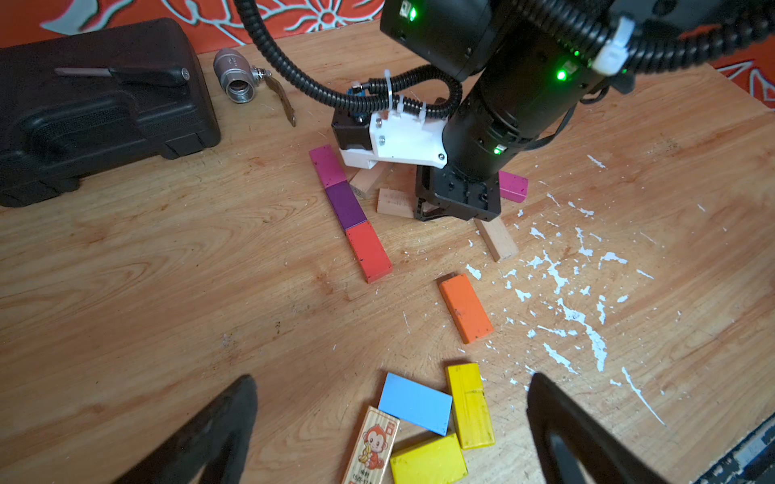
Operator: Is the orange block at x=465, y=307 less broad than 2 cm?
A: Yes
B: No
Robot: B
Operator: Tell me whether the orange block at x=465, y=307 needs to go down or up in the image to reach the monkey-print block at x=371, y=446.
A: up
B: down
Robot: B
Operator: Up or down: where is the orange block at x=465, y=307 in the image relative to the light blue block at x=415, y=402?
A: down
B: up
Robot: B
